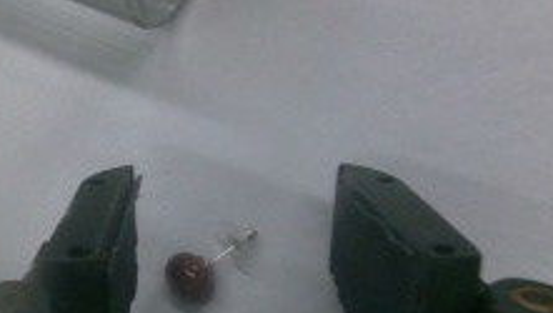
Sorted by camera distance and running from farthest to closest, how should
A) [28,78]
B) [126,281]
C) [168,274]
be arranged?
1. [28,78]
2. [168,274]
3. [126,281]

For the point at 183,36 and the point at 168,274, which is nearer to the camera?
the point at 168,274

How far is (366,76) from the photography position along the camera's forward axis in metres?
0.132

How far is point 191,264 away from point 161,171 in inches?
0.99

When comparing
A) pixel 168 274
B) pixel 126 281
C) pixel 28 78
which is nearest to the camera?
pixel 126 281

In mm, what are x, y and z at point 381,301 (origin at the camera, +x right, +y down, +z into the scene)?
(15, 21, 81)

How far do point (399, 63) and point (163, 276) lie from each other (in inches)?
2.86

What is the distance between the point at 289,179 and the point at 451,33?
2.04 inches

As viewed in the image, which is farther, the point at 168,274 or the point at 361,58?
the point at 361,58

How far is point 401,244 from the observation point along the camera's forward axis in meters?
0.076

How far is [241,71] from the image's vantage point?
5.19 inches

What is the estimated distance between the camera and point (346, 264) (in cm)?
9.3

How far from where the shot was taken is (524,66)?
133mm

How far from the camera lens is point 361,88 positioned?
0.131 meters

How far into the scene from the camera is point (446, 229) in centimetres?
7.8

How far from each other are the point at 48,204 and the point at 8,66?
40 millimetres

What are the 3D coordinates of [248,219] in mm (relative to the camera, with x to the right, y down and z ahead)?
(-6, 14, 119)

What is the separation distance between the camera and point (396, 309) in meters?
0.077

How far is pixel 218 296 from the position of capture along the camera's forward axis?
0.114 m

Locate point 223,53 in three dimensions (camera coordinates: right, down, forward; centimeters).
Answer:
(-1.3, -2.5, 13.3)

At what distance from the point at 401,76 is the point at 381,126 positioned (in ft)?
0.044

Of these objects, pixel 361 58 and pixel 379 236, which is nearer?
pixel 379 236

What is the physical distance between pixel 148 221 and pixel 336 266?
0.136 feet
